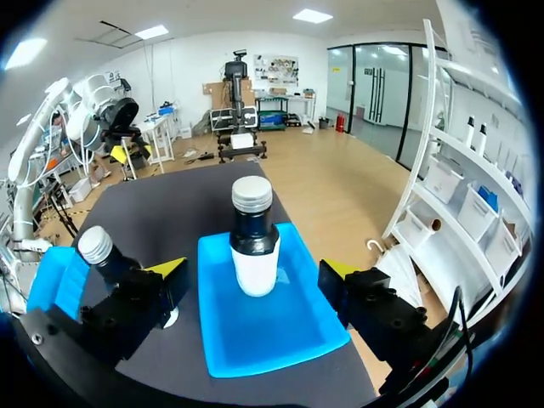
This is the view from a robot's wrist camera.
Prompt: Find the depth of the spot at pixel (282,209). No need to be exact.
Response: 46 cm or so.

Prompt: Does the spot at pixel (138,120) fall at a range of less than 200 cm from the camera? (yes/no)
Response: no

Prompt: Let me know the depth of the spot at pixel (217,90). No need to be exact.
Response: Close to 325 cm.

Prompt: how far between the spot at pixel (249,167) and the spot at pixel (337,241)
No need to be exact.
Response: About 104 cm apart.

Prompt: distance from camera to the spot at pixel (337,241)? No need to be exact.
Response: About 133 cm from the camera.

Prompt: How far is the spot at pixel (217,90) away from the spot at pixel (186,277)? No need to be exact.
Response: approx 404 cm

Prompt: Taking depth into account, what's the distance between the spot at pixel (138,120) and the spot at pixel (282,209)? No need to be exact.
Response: Roughly 451 cm.

